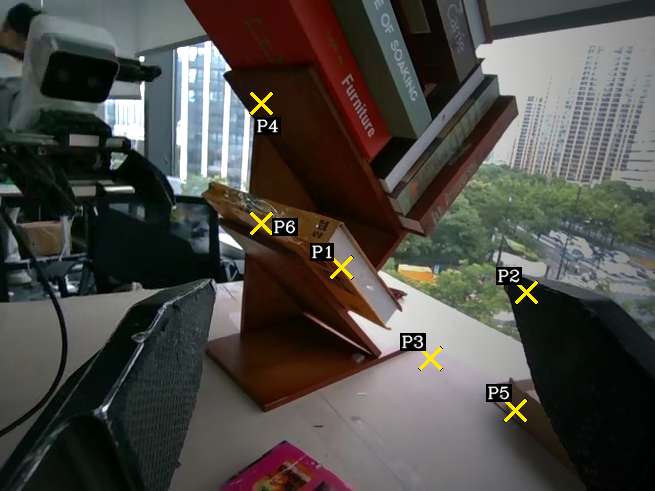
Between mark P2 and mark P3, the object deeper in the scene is mark P3.
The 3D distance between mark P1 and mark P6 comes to 10 centimetres.
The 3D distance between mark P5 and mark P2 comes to 43 centimetres.
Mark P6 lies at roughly 40 centimetres from the camera.
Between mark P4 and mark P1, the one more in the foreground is mark P1.
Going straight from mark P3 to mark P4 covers 40 centimetres.
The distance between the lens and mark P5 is 45 centimetres.
